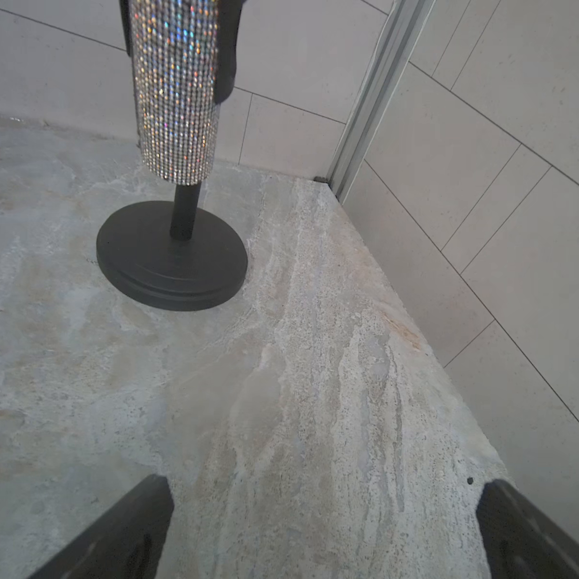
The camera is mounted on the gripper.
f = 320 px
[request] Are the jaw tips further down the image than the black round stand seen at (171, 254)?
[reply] Yes.
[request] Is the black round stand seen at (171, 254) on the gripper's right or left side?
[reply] Left.
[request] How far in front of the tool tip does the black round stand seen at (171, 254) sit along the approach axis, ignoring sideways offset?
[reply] 18.2 cm.
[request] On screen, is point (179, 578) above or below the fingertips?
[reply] Below.
